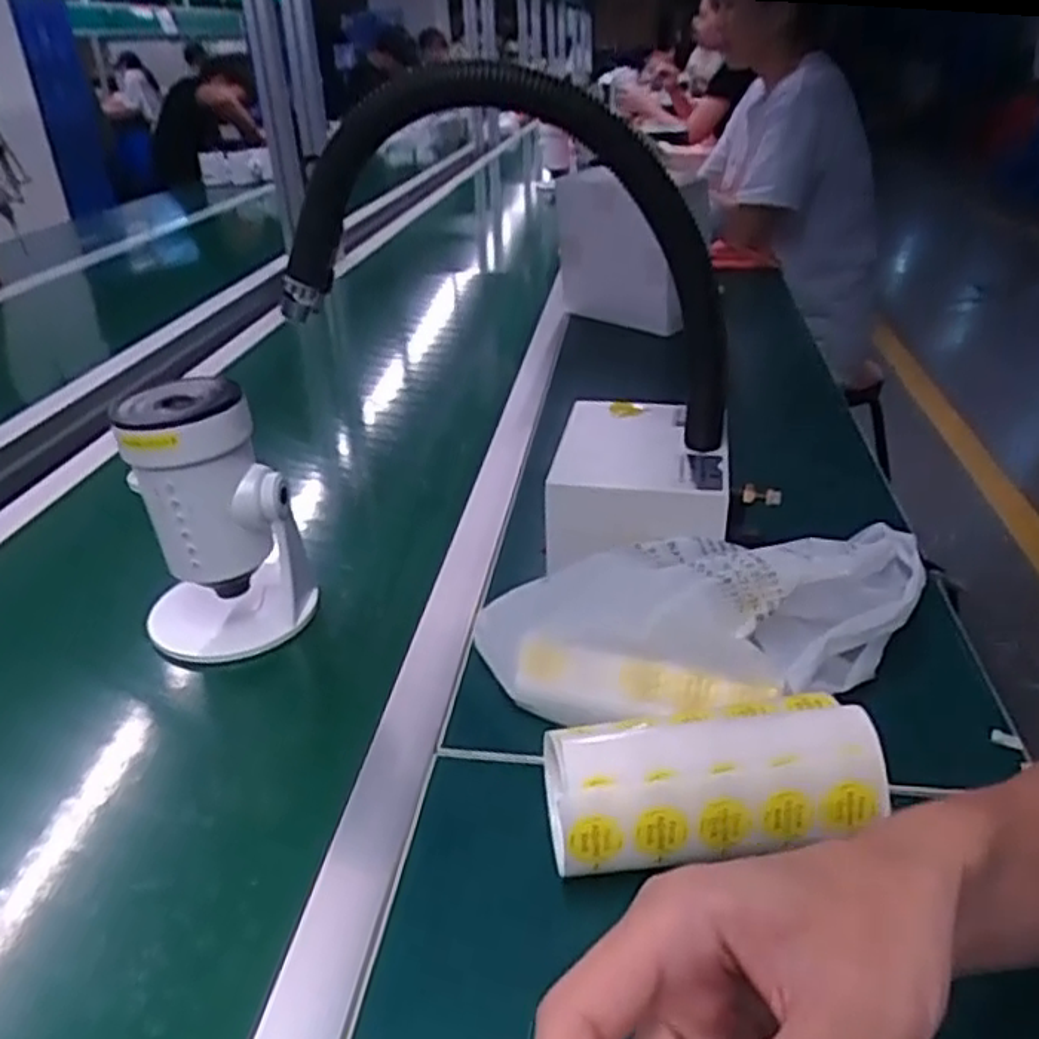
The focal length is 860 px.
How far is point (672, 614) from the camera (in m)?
0.518
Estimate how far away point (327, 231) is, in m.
0.554
